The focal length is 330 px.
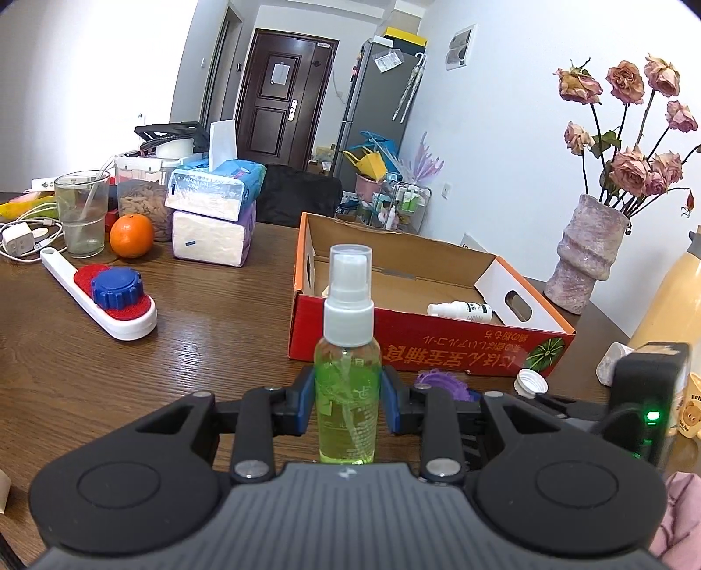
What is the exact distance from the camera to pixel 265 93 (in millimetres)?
3831

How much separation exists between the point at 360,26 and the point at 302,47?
2.825 feet

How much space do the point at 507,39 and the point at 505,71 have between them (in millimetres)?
225

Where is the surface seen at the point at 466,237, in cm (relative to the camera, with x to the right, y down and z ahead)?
(58.9, -27.5, 156.4)

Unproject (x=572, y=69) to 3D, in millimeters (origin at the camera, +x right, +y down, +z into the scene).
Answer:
(318, -317, 302)

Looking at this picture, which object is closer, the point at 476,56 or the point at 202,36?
the point at 476,56

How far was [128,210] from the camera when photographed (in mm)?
395

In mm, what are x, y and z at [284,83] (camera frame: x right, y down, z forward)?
(-892, -2868, 3795)

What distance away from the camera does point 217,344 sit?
28.6 cm

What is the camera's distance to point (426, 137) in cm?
225.9

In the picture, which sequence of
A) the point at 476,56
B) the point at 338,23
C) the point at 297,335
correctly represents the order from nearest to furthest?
the point at 297,335
the point at 476,56
the point at 338,23

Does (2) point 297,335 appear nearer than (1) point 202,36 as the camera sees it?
Yes

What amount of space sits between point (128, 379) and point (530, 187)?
136.6 centimetres

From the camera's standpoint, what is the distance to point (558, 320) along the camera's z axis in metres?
0.357

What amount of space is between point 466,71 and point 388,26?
6.026ft

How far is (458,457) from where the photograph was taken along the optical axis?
62mm

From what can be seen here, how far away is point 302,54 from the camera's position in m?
3.594

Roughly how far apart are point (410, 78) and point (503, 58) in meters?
1.441

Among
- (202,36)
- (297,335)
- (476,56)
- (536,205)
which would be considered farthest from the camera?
(202,36)

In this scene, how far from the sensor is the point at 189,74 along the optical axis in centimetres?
209.6

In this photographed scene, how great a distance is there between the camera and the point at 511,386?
32.9cm

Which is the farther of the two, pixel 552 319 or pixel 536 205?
pixel 536 205

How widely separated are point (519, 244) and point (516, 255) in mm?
45
